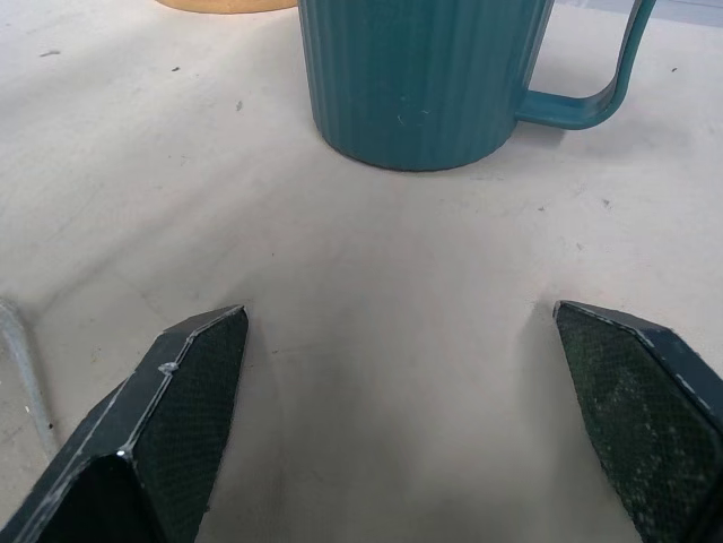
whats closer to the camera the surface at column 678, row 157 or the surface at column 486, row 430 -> For the surface at column 678, row 157 versus the surface at column 486, row 430, closer to the camera is the surface at column 486, row 430.
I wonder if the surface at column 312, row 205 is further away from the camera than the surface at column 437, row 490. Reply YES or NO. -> YES
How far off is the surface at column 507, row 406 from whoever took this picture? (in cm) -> Seen from the camera, the surface at column 507, row 406 lies at a depth of 9.3cm.
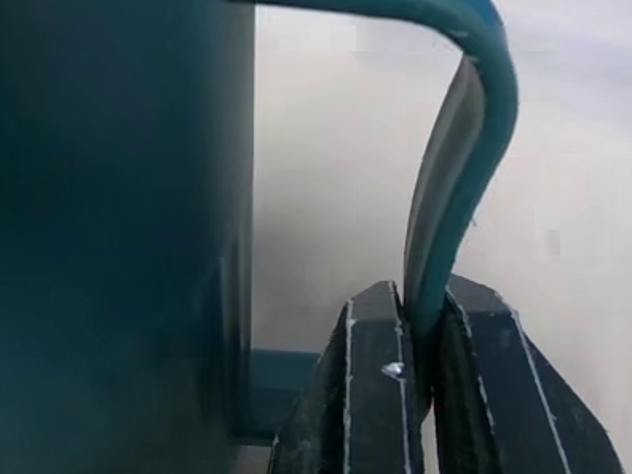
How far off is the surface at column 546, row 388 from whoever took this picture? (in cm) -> Seen from the camera, the surface at column 546, row 388 lies at a depth of 6.6cm.
